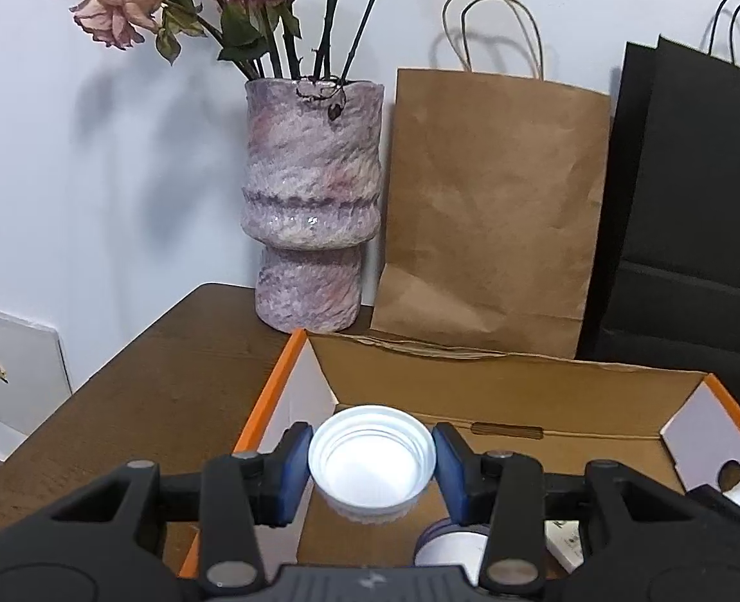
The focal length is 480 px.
For this image, is the camera closer to the brown table at column 171, row 389 or not, when compared with the white screw cap at column 372, row 460? Answer in JSON.
=> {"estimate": false}
Quick one: depth of the brown paper bag at column 493, row 222? Measure in centimetres. Answer in JSON.
=> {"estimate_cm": 41.6}
How do the spot at column 53, row 167 and the black paper bag at column 724, row 228 compare, which is closer to the camera? Answer in JSON.
=> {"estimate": "black paper bag at column 724, row 228"}
If I'm looking through this camera, how far away is the orange-edged cardboard box at column 512, row 389? Measure in centimetres. Answer in JSON.
=> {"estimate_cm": 33.3}
depth from camera for the spot at column 134, row 40
Measure in centimetres. Answer in JSON.
=> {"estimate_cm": 30.6}
Report the depth value at the spot at column 28, row 228. Measure in centimetres. Answer in JSON.
=> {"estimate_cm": 62.8}
What's the distance to the spot at column 604, row 593 from the camera position? Measure in centimetres. Answer in JSON.
=> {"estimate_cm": 5.0}
How far away does the spot at column 157, row 16 sit from the point where this was shot? Measure in centimetres. Answer in JSON.
=> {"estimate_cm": 31.2}
